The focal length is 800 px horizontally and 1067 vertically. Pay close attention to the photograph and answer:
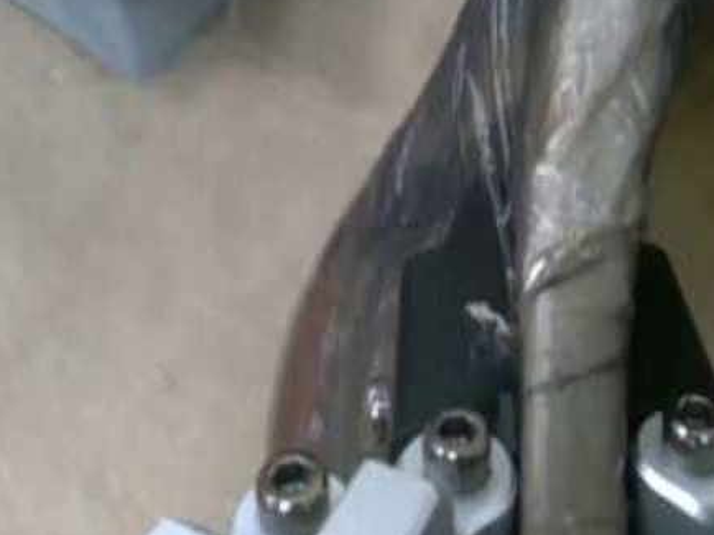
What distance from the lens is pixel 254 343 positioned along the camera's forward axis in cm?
47.6

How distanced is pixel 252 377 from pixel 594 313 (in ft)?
1.28

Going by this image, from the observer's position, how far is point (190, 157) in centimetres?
54.1

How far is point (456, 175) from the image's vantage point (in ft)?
0.47

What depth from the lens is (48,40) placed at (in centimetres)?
59.4

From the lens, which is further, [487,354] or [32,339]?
[32,339]

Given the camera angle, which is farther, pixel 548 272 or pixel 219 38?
pixel 219 38

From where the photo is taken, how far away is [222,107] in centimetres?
55.7

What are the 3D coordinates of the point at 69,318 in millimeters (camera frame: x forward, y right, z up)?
(492, -169, -23)

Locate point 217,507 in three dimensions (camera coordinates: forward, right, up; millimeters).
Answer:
(430, -72, -94)

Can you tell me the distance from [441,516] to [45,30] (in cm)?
58.5

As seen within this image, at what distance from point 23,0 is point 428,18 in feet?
0.95

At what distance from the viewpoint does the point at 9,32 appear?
604 mm

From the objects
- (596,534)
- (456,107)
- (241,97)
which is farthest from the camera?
(241,97)

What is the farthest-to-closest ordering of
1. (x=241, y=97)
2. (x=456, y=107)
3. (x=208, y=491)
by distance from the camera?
1. (x=241, y=97)
2. (x=208, y=491)
3. (x=456, y=107)

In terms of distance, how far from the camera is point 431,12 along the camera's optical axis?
0.58 m

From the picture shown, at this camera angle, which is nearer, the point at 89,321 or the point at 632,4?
the point at 632,4

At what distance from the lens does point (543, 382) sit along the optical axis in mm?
89

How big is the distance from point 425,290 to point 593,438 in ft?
0.12

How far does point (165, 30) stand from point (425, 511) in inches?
19.75

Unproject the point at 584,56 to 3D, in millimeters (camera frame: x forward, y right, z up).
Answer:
(94, 27, 19)

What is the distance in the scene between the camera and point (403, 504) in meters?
0.08

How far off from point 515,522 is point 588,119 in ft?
0.12
